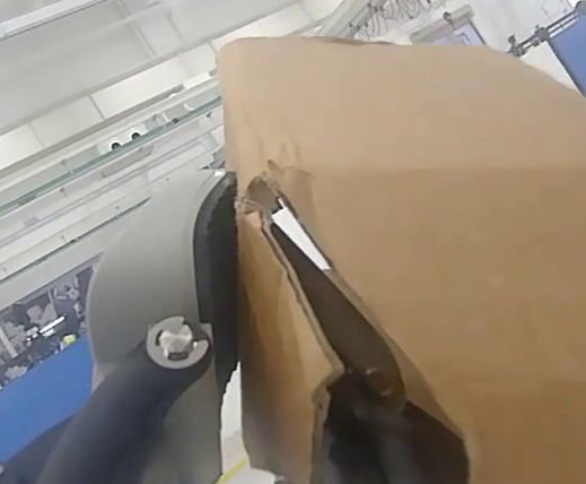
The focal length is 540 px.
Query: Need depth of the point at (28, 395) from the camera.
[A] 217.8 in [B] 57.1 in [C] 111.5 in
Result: [C]
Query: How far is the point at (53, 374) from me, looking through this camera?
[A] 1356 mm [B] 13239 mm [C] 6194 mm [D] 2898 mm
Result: [D]
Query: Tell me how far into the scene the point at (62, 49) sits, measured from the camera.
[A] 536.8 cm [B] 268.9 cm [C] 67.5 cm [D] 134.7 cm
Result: [A]
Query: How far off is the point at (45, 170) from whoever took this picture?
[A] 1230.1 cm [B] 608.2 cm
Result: [B]
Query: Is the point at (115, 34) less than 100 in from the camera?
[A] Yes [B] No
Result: [B]
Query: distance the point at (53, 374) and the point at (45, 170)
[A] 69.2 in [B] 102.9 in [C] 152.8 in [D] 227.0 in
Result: [C]
